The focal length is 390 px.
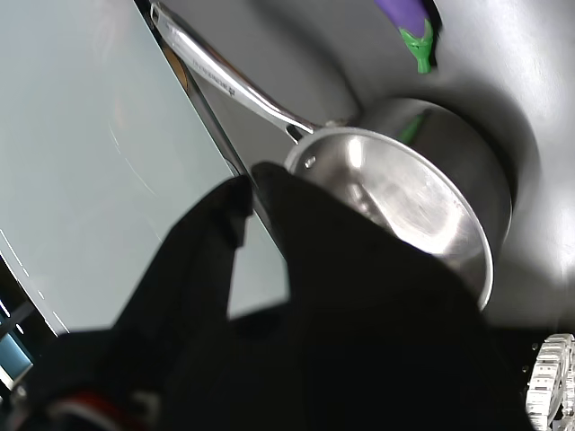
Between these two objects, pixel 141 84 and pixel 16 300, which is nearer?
pixel 141 84

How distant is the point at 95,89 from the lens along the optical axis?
46.9 centimetres

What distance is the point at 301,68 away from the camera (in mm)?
385

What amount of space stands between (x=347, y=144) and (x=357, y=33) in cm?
11.3

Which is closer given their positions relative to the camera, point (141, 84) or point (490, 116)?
point (490, 116)

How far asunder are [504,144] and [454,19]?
0.113 metres

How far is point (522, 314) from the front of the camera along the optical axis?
1.166 feet

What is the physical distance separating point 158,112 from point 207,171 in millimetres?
116

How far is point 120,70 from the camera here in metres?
0.486

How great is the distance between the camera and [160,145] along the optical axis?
0.528m

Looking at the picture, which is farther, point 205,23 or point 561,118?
point 205,23

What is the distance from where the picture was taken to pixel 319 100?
0.397 m

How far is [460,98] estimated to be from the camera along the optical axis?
0.929ft

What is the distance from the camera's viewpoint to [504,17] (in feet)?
0.684

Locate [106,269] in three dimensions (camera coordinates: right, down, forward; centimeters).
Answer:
(-23.7, 7.2, 49.1)

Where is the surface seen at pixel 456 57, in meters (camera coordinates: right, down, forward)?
(0.143, -0.130, 0.261)

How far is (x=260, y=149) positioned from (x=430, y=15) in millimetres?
311

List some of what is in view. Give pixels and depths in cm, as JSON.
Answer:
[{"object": "pan", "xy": [404, 193], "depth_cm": 38.8}]
